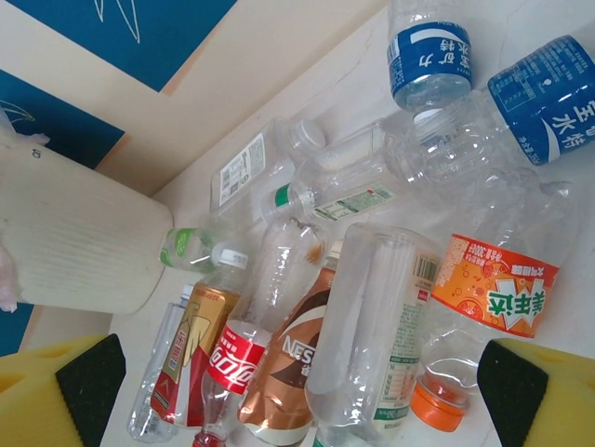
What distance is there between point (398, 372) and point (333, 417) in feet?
0.163

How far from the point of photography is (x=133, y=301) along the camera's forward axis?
0.623 meters

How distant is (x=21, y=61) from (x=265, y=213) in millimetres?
439

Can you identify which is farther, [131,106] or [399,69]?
[131,106]

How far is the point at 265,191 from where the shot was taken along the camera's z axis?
16.02 inches

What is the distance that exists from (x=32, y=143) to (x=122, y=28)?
22.2 centimetres

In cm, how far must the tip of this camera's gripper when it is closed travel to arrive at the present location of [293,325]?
19.6

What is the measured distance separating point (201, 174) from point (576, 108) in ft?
1.843

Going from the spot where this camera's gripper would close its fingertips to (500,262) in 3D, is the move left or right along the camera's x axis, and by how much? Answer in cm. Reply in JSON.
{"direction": "right", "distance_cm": 10.6}

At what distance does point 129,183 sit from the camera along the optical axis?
2.544ft

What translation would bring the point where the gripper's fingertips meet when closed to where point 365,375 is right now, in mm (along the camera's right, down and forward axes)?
(42, 60, 129)

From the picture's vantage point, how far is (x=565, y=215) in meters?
0.202

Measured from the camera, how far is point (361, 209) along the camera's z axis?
0.327 meters

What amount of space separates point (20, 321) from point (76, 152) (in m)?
0.331

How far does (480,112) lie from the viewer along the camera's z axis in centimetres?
23.0

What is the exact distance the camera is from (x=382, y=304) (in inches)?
9.08

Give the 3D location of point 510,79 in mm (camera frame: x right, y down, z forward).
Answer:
(127, -85, 213)

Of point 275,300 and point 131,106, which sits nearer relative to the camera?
point 275,300

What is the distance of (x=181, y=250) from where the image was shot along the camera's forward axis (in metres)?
0.469

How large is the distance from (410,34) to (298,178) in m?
0.155

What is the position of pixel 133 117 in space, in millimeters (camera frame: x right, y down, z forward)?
(-271, -176, 607)

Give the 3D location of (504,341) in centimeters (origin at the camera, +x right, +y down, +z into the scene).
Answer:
(5.0, 2.8, 8.6)

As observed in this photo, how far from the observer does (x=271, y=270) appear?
33.7 cm

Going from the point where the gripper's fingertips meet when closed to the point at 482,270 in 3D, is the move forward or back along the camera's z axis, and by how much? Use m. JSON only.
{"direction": "forward", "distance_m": 0.101}

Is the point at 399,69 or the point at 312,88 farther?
the point at 312,88

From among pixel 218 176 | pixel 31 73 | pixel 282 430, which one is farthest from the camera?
pixel 31 73

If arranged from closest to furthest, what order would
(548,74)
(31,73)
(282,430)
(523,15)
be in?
(548,74)
(282,430)
(523,15)
(31,73)
